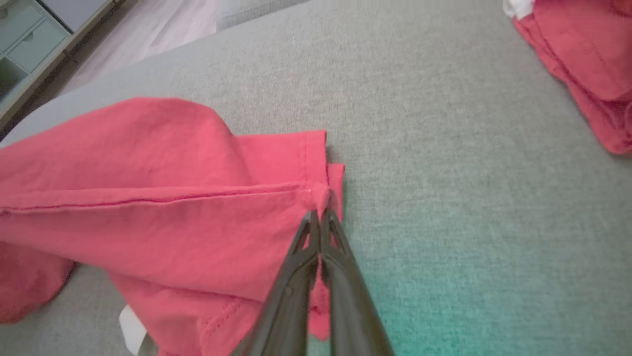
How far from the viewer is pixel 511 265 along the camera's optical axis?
0.103m

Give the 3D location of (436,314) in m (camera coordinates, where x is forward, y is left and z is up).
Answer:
(0.104, -0.052, -0.050)

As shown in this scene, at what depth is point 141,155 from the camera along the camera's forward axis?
0.138 m

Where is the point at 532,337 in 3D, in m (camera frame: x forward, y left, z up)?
(0.092, -0.086, -0.055)

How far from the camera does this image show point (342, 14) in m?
0.231

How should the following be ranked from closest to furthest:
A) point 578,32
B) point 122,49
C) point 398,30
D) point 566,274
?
point 566,274 → point 578,32 → point 398,30 → point 122,49

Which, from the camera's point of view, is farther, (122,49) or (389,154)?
(122,49)

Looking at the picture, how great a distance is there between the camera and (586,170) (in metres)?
0.109

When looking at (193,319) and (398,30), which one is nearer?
(193,319)

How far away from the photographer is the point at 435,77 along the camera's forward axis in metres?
0.157

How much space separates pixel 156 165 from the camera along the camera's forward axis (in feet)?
0.449

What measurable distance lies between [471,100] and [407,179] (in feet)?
0.214

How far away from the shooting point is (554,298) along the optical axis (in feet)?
0.309

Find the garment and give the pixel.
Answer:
(173, 197)

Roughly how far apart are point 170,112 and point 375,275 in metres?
0.151

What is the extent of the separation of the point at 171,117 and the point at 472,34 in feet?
0.695

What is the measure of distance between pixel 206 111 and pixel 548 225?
193 mm

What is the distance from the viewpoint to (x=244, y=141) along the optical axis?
15.4 centimetres
